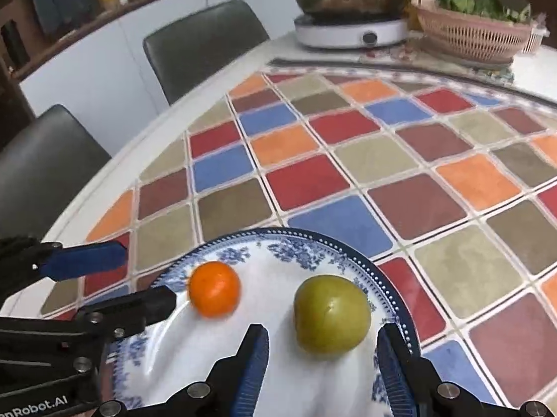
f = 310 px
If the orange at pixel (213, 287) slid steadily leftward across the picture while the green fruit at pixel (330, 309) stayed put, would their side-to-side gap shrink at first?
no
If the green fruit at pixel (330, 309) were shoved sideways into the orange at pixel (213, 287), which side of the green fruit at pixel (330, 309) would take the hit, right or left, as the camera sees it?
left
